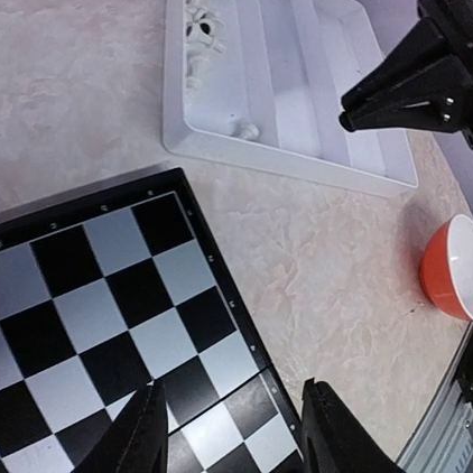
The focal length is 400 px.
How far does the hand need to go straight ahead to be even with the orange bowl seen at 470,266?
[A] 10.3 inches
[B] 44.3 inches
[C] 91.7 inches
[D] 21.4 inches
[A]
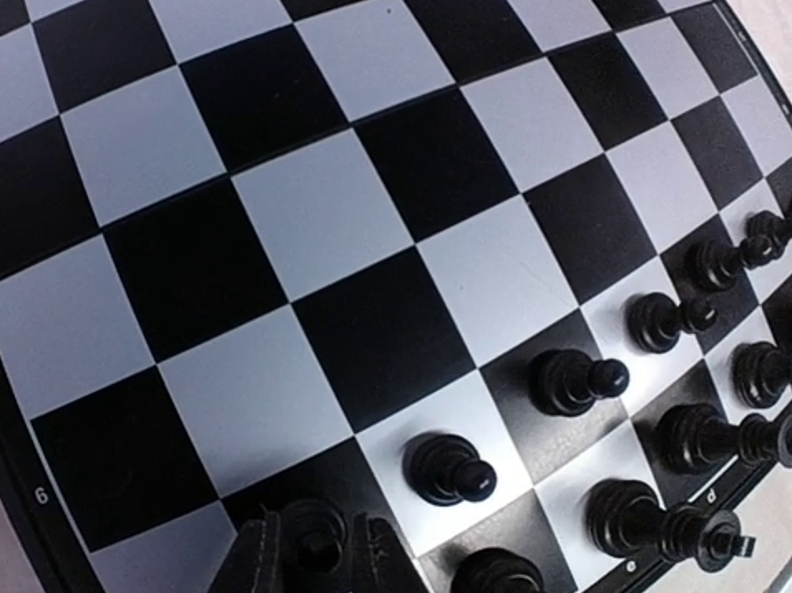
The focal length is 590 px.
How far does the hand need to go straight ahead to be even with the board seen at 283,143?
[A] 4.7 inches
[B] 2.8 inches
[B]
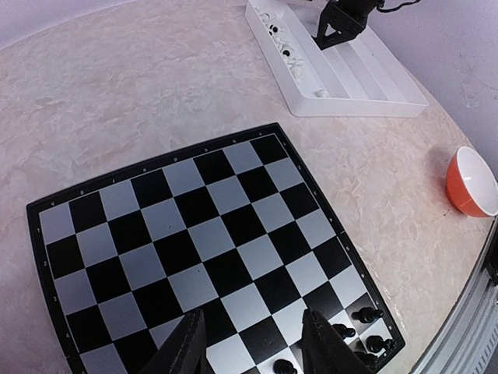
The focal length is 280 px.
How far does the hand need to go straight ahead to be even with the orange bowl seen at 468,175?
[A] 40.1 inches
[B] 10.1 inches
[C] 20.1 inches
[B]
